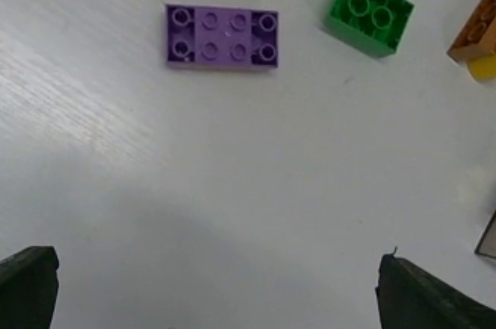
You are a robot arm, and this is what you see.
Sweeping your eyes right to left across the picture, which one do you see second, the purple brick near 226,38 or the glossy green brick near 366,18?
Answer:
the purple brick
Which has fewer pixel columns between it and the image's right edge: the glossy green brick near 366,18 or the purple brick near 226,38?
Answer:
the glossy green brick
